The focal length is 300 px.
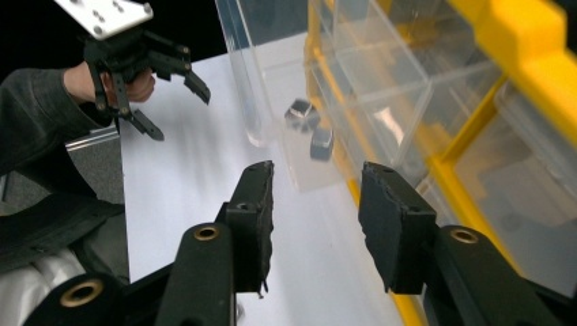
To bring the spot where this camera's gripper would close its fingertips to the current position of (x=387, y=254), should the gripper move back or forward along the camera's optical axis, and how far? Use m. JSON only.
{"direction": "back", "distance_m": 0.032}

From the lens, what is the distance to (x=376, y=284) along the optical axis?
356 mm

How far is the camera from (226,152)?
460mm

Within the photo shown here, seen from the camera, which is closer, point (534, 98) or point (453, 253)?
point (453, 253)

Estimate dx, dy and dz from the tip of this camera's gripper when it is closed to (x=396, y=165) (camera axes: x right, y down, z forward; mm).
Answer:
(60, -5, 76)

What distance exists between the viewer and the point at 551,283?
5.48 inches

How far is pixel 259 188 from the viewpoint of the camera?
0.084 meters

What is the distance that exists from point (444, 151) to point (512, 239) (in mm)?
60

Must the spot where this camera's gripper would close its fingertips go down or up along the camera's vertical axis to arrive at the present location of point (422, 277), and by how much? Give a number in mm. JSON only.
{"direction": "down", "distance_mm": 23}

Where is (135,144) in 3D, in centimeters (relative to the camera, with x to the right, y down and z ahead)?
(-24.4, -3.0, 47.0)

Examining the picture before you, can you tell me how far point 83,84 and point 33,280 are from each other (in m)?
0.278

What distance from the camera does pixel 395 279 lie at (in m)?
0.077

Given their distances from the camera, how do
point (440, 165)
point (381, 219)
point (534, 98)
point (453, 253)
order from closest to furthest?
1. point (453, 253)
2. point (381, 219)
3. point (534, 98)
4. point (440, 165)

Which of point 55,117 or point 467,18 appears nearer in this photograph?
point 467,18

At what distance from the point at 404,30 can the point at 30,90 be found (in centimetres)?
45.4

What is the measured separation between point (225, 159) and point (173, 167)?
0.260 feet

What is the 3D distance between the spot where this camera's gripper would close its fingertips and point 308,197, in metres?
0.308

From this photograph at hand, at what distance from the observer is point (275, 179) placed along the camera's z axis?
1.426 feet

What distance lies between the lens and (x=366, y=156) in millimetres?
175

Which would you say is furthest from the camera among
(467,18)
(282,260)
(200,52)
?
(200,52)

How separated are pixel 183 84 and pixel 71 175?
0.924ft

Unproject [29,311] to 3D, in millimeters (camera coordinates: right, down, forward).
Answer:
(-335, 193, 381)

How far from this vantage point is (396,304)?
337 millimetres

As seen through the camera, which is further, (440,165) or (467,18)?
(440,165)

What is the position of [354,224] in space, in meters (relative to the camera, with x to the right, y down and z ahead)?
(0.088, 0.082, 0.395)

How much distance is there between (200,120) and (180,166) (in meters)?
0.089

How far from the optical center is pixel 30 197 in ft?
3.736
